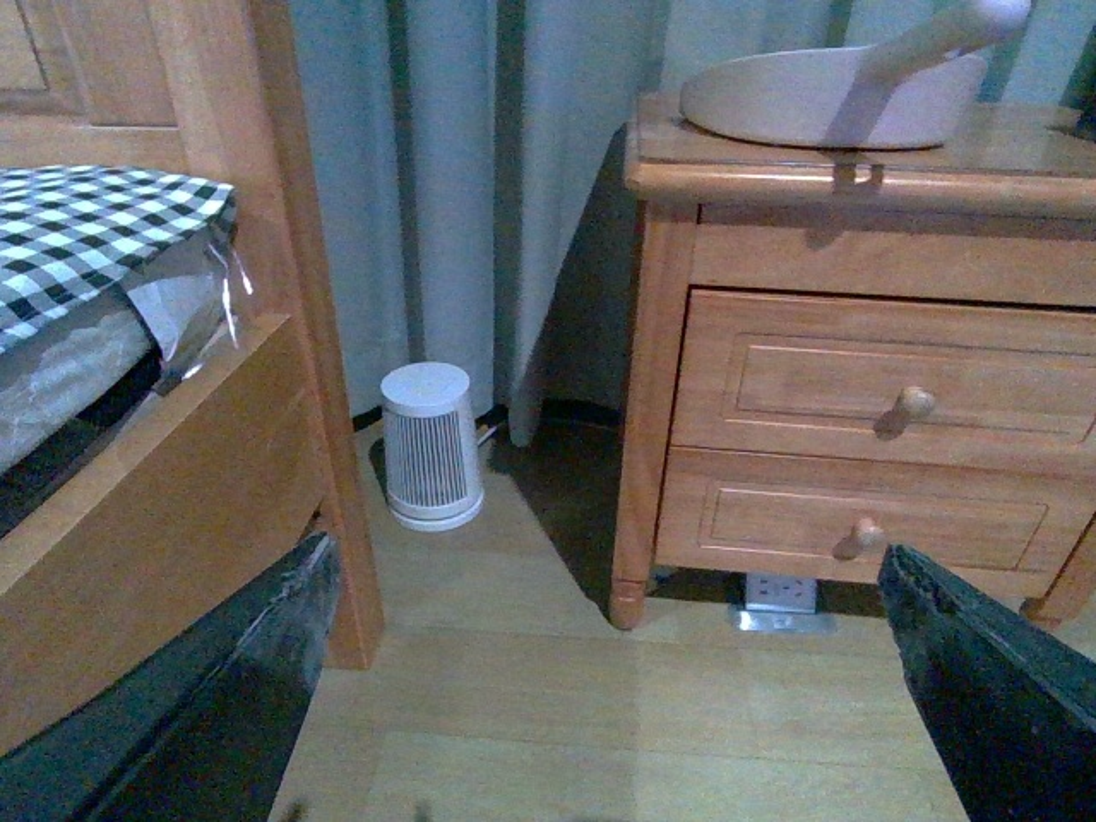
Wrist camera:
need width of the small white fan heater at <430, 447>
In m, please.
0.118 meters.
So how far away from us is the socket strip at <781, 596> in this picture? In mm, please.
783 millimeters.
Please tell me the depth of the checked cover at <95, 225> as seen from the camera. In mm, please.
345 millimeters.
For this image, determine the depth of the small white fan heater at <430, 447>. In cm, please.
84.5 centimeters.
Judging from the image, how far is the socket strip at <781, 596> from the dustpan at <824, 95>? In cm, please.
53.2 centimeters.
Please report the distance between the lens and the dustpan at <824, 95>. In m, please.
0.486 meters.
